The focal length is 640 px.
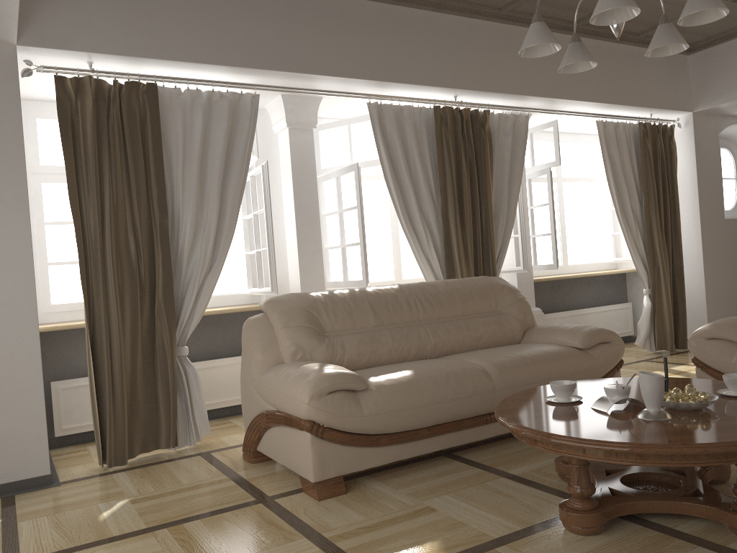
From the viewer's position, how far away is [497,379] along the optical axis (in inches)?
130

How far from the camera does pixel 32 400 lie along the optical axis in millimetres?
3303

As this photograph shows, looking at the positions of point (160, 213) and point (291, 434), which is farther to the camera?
point (160, 213)

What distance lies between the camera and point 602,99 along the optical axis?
558cm

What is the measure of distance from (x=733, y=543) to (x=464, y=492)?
3.38 ft

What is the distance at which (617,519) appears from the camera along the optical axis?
2.37 meters

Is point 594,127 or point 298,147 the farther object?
point 594,127

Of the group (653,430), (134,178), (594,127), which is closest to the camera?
(653,430)

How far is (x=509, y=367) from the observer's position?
3.38m

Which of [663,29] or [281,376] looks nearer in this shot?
[663,29]

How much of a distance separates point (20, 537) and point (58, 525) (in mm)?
148

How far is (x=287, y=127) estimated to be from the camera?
4.66 meters

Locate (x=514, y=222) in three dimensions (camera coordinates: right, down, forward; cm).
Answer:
(120, -44, 526)

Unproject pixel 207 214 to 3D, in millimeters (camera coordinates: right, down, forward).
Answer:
(-1005, -384, 3986)

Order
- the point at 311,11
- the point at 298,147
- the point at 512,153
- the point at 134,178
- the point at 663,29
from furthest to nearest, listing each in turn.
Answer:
the point at 512,153 > the point at 298,147 > the point at 311,11 > the point at 134,178 > the point at 663,29

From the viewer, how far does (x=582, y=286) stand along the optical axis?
668cm

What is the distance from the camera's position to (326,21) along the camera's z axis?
424 centimetres

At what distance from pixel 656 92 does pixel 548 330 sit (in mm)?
3259

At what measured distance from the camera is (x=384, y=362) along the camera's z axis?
359 cm

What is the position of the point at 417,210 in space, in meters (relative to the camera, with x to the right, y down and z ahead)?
(0.37, -0.49, 4.74)

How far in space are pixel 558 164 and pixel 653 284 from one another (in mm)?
1485

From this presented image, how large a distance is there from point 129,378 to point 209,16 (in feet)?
7.20

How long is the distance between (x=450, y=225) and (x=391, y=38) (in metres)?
1.40
